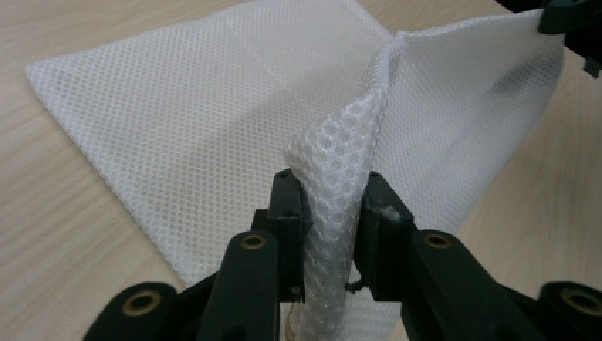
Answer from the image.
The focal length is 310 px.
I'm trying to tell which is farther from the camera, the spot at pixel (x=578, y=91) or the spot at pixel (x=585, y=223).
the spot at pixel (x=578, y=91)

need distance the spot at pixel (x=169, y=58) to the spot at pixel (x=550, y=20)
roughly 24.8 cm

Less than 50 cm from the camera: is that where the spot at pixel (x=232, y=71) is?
yes

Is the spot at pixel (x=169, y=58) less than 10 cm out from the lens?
no

